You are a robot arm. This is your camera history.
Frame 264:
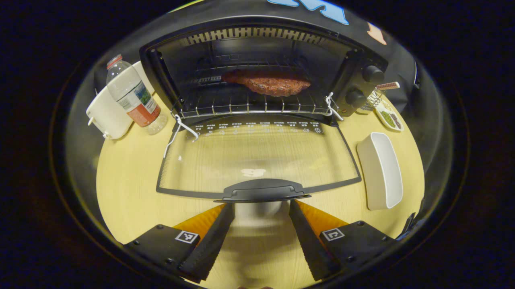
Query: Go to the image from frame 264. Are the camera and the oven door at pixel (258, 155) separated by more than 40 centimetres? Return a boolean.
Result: False
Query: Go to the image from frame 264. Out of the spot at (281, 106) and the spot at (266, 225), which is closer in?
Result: spot at (266, 225)
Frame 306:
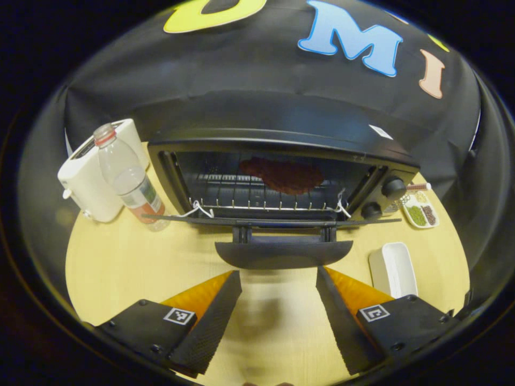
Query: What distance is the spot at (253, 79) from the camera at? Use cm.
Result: 39.0
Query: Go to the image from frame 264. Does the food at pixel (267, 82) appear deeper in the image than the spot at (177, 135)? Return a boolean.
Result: False
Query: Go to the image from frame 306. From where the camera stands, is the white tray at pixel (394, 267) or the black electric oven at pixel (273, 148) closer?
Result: black electric oven
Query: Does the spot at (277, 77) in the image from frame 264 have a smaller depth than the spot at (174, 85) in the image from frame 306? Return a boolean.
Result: True
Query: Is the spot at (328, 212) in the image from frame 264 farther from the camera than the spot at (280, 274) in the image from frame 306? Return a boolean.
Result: False
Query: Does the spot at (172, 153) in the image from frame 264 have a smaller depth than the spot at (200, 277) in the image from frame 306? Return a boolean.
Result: True
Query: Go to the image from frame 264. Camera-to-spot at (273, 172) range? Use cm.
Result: 17.8
